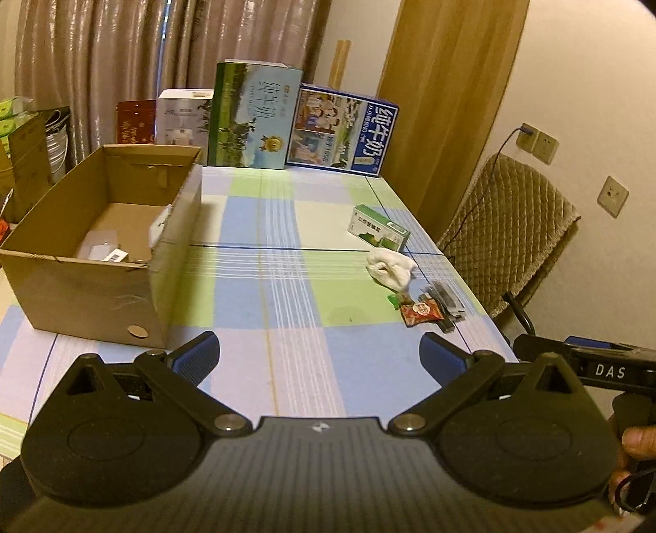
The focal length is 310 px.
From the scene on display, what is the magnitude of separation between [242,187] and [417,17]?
2.391ft

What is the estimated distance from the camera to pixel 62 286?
0.780 ft

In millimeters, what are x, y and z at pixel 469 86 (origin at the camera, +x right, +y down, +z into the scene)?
(521, -602, 848)

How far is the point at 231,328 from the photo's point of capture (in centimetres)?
37.7

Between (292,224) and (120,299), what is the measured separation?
0.387 metres

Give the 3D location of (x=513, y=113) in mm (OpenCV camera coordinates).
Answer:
(709, -534, 861)

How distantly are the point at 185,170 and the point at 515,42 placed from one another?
118.0 centimetres

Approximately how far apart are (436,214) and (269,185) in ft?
2.550

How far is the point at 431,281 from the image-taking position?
549 mm

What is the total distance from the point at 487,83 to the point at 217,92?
90.9 cm

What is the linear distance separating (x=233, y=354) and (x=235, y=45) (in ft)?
5.001

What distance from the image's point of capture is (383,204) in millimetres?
759

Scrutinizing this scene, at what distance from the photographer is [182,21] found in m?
1.058

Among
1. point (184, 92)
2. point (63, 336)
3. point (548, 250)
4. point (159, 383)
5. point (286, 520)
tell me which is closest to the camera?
point (286, 520)

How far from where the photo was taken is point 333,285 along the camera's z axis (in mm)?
488

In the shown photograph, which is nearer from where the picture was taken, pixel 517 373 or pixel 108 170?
pixel 517 373

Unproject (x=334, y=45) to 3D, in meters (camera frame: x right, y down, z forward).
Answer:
(0.067, -0.966, 1.140)

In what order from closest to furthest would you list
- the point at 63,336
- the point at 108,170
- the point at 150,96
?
1. the point at 63,336
2. the point at 108,170
3. the point at 150,96

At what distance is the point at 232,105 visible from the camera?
2.104ft

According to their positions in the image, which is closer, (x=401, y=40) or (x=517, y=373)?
(x=517, y=373)

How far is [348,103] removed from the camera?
0.733 metres

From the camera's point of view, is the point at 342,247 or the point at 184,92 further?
the point at 184,92

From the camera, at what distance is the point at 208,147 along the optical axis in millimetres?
696
